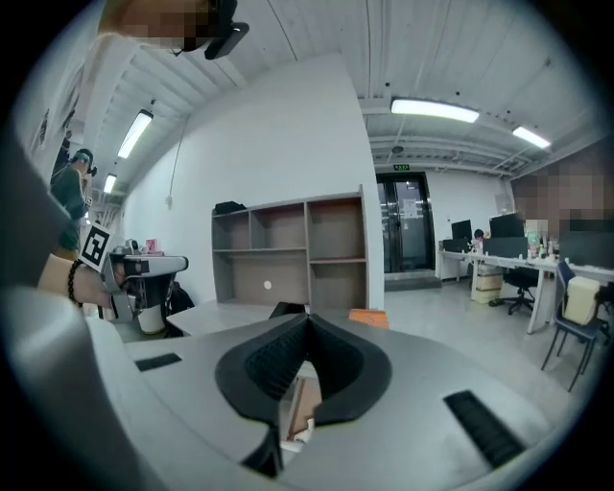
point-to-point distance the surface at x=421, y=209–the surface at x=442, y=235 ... 0.78 metres
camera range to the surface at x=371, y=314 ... 0.49 metres
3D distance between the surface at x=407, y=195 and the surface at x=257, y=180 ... 3.46 metres
